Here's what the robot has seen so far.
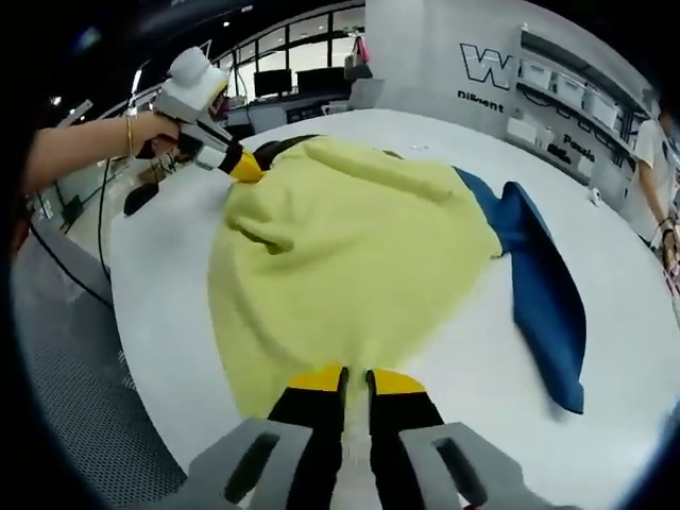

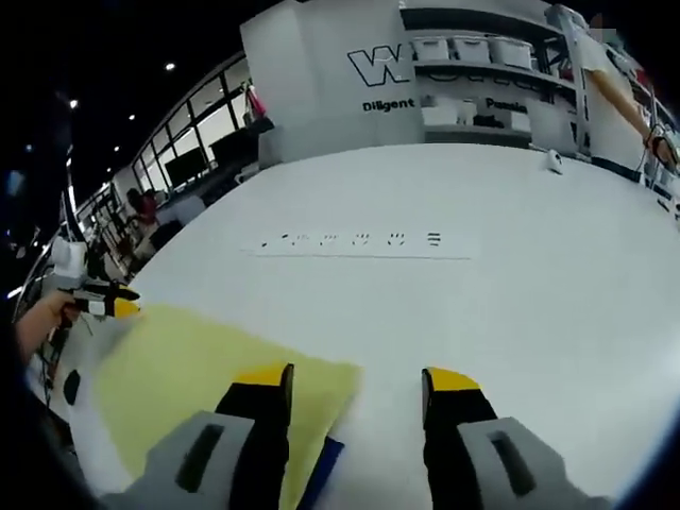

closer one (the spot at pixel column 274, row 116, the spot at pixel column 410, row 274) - The spot at pixel column 410, row 274.
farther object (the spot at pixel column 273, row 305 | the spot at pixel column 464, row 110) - The spot at pixel column 464, row 110.
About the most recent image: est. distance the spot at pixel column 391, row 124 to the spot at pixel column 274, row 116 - 1243 millimeters.
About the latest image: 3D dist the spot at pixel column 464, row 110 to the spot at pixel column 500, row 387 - 1898 millimeters.
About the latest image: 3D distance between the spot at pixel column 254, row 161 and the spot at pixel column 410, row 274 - 2464 millimeters.
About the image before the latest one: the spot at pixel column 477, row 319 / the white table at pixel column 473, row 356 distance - 31 millimeters.
